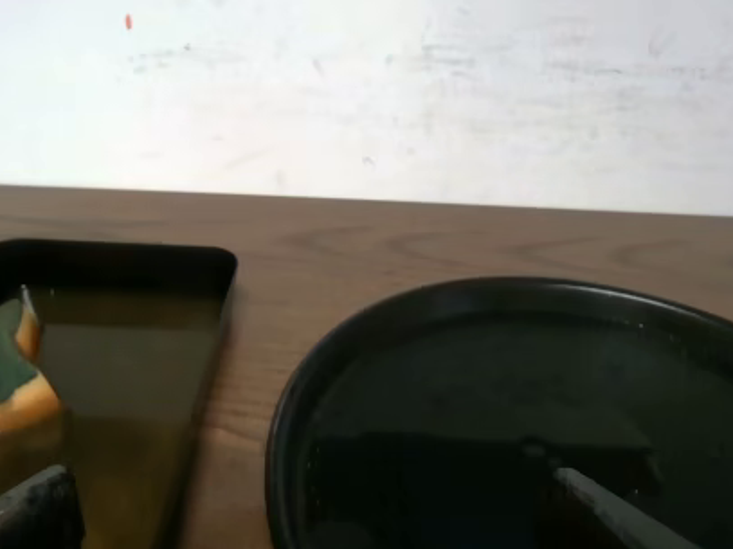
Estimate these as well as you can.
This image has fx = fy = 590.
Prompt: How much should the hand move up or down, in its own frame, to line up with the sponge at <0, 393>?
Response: Move 11.4 cm down.

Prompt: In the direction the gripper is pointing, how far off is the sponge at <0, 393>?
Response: It's 18.6 cm.

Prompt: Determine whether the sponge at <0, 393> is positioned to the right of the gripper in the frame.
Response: no

